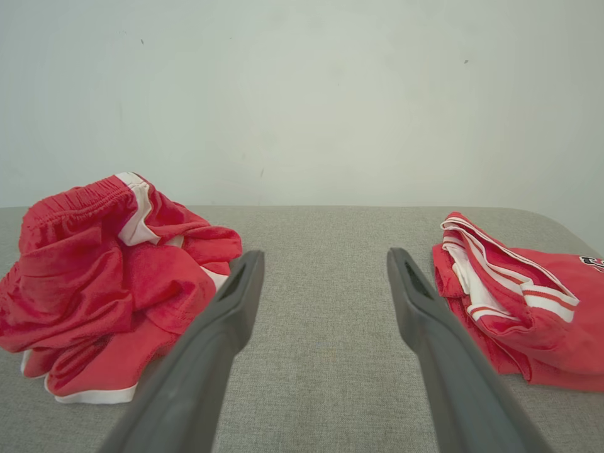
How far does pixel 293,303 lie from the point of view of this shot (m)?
Its depth is about 0.28 m.
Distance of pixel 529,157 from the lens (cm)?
Roughly 56 cm from the viewpoint.
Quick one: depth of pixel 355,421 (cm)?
The depth is 19 cm.
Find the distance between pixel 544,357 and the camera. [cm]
Looks like 17 cm.
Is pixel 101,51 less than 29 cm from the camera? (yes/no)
No.
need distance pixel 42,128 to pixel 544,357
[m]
It comes to 0.90 m.
